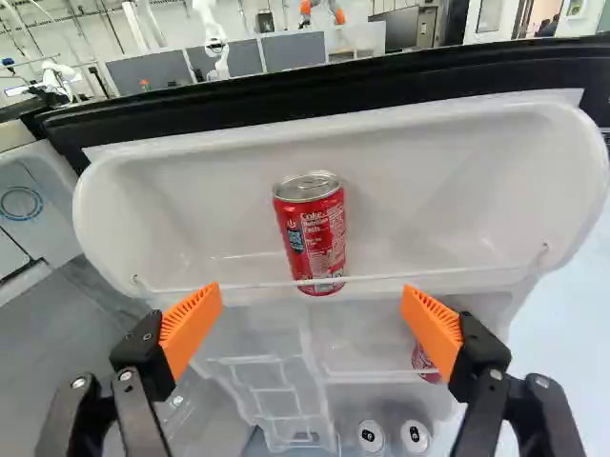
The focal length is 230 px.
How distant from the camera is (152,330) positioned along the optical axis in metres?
0.118

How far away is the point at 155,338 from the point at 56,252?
30.5 centimetres

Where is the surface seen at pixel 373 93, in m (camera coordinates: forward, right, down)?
(0.166, 0.043, -0.106)

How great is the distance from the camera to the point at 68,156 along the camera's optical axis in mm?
202

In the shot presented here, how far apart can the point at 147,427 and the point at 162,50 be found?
335.7 cm

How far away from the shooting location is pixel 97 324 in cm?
53.9

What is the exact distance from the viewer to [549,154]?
0.163 metres

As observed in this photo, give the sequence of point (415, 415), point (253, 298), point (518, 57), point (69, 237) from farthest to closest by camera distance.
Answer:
1. point (415, 415)
2. point (69, 237)
3. point (253, 298)
4. point (518, 57)

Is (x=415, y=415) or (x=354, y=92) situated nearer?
(x=354, y=92)

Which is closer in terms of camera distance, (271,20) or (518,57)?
(518,57)

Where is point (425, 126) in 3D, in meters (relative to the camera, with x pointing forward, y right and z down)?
(0.179, 0.088, -0.089)

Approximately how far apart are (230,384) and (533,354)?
0.897 metres

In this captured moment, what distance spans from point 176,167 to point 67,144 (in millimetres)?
95

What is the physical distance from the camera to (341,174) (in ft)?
0.680

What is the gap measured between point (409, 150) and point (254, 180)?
0.454 ft

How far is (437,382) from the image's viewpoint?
318 millimetres

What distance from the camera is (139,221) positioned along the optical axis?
216 mm

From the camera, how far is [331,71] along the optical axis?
162 millimetres

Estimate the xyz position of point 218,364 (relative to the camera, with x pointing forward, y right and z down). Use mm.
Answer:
(301, -125, 166)

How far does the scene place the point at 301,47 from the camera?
2720 millimetres

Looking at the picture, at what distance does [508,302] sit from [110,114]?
39.3 centimetres

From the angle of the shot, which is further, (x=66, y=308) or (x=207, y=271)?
(x=66, y=308)

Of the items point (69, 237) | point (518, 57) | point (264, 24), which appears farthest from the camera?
point (264, 24)
